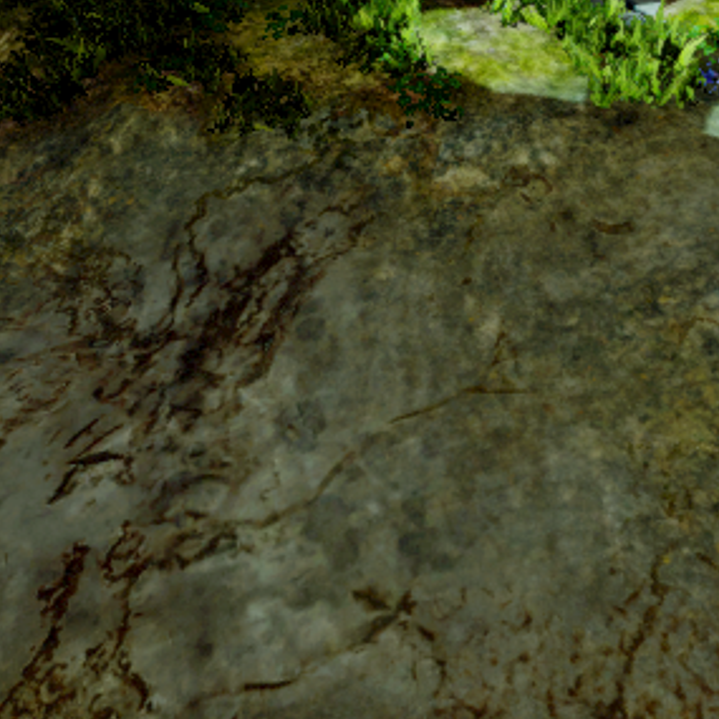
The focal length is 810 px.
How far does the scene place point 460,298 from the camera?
5.48 metres

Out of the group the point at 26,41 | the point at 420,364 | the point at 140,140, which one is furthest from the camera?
the point at 26,41

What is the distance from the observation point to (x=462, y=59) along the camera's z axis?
6.72 metres

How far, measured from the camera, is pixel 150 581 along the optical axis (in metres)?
4.63

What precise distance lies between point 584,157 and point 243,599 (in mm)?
3835

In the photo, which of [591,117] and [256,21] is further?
[256,21]

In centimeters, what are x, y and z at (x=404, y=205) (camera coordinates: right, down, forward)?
(36, -120, 612)

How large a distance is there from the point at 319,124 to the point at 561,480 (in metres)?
3.62

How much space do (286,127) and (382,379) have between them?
244 centimetres

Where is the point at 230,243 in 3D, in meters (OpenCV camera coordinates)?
(-0.95, -0.90, 6.19)

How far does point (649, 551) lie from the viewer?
4.15 meters

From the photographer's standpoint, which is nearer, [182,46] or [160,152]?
[160,152]

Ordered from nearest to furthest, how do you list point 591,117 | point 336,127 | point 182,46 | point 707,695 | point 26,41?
point 707,695 → point 591,117 → point 336,127 → point 182,46 → point 26,41

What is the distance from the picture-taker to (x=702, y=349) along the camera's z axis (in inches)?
190

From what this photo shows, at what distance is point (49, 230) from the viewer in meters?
6.71

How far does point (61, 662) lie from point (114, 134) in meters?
4.29

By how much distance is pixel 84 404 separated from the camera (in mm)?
5516

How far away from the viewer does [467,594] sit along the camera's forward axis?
13.8 ft

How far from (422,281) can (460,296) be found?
31 cm

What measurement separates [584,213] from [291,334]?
7.42ft

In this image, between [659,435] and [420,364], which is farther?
[420,364]

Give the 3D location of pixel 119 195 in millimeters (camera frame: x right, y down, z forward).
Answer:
(-1933, -1371, 6728)

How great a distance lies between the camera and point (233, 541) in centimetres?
468
